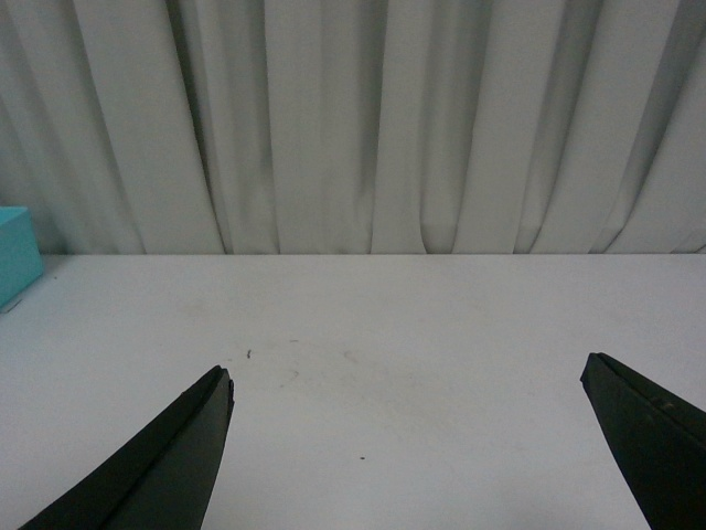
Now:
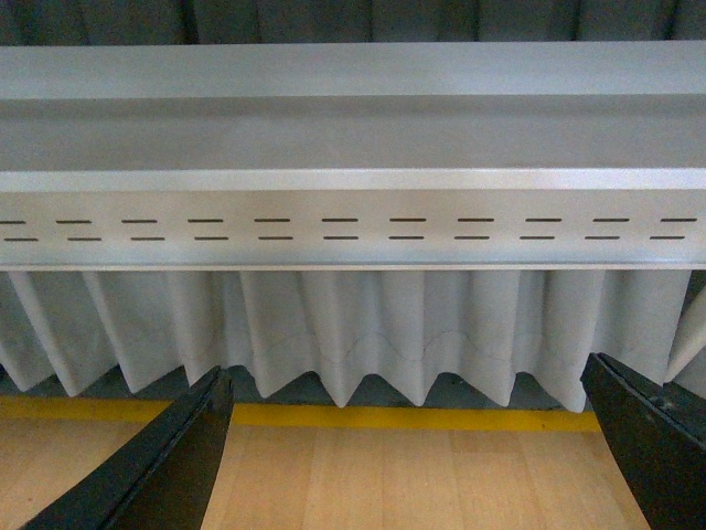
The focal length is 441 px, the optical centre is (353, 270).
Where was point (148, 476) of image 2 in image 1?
on the gripper
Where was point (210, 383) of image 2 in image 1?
on the gripper
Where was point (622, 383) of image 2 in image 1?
on the gripper
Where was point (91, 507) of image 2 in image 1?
on the gripper
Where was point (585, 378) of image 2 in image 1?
on the gripper
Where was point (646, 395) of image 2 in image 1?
on the gripper
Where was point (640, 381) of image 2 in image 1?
on the gripper
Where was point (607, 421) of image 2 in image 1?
on the gripper
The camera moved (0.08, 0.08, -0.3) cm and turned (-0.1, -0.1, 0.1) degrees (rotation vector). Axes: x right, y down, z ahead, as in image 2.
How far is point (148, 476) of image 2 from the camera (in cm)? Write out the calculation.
Same point in image 1: it moves with the camera, so can't triangulate
Depth ≈ 7.0 cm
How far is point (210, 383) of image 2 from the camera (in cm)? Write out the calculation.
Same point in image 1: it moves with the camera, so can't triangulate
Depth ≈ 9.0 cm
